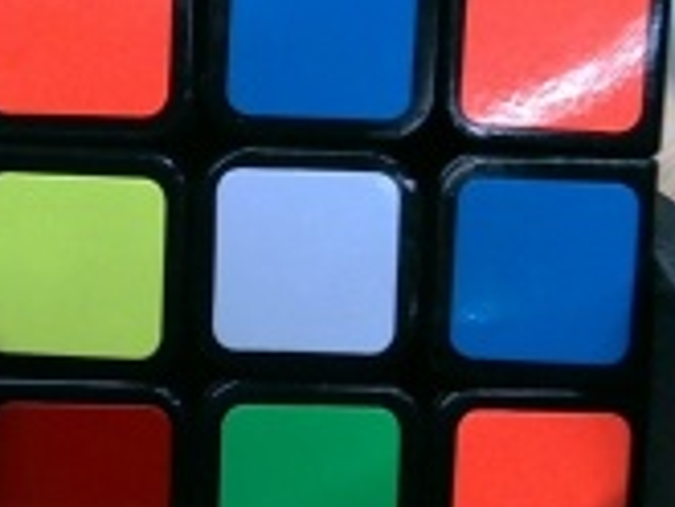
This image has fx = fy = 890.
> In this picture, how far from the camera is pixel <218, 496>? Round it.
The depth is 8 cm.
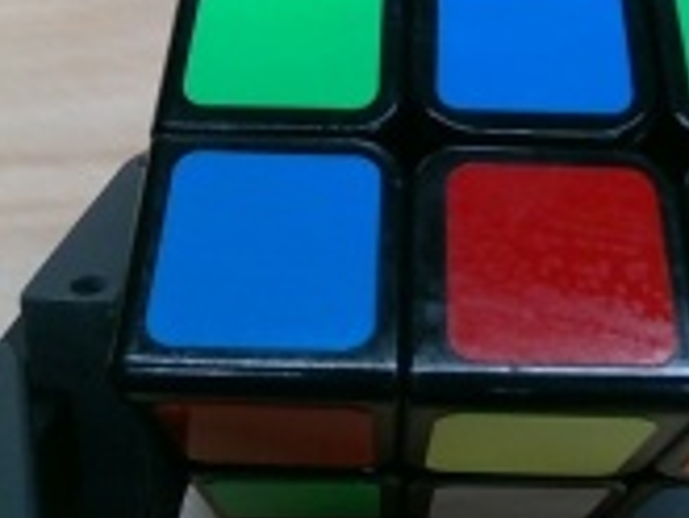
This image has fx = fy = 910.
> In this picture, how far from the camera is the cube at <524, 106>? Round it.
The depth is 7 cm.
